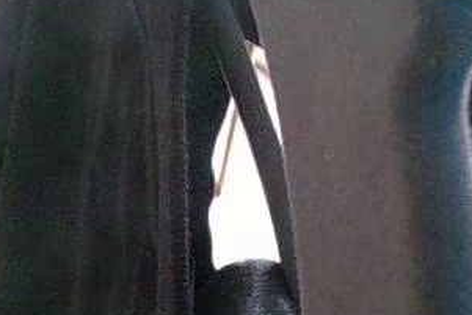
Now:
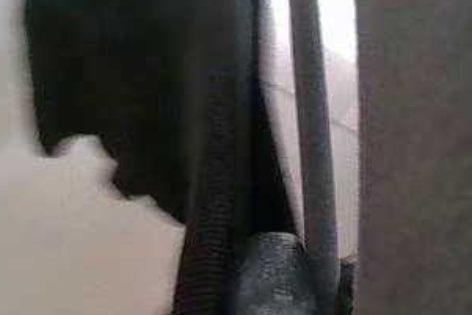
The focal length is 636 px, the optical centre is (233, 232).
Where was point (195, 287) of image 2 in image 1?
on the gripper
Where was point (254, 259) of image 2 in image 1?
on the gripper
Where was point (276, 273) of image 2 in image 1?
on the gripper
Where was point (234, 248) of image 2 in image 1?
on the gripper
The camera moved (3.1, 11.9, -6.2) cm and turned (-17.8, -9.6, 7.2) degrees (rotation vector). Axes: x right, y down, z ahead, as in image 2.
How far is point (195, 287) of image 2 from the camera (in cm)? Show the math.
In image 1: it moves with the camera, so can't triangulate
Depth by eye ≈ 9.4 cm
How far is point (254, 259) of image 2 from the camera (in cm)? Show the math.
In image 1: it moves with the camera, so can't triangulate
Depth by eye ≈ 8.5 cm
